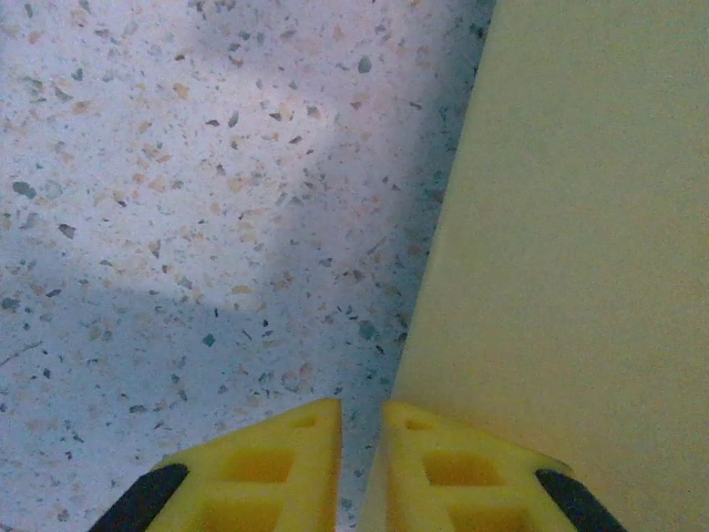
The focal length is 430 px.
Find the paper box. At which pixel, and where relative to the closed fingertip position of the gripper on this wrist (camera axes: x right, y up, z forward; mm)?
(554, 255), offset (42, 36, 0)

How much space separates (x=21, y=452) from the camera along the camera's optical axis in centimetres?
10.6

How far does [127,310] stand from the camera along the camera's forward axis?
0.334ft

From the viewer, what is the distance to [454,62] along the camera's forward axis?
0.099 meters

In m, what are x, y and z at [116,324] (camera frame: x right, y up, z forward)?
(-0.057, -0.014, 0.102)

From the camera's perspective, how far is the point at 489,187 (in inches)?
3.72

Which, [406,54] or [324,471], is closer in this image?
[324,471]

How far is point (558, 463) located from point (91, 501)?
11.4 cm

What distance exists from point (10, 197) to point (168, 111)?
40mm

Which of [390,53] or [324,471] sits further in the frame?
[390,53]

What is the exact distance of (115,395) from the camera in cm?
10.6

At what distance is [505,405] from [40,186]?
113 mm

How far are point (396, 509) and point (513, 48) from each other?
93 mm

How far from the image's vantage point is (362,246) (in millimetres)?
105

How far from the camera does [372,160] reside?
0.101m

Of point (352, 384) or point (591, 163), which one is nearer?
point (591, 163)

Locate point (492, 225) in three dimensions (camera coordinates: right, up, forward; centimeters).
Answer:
(3.0, 0.9, 9.4)

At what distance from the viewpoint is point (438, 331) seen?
0.316 ft
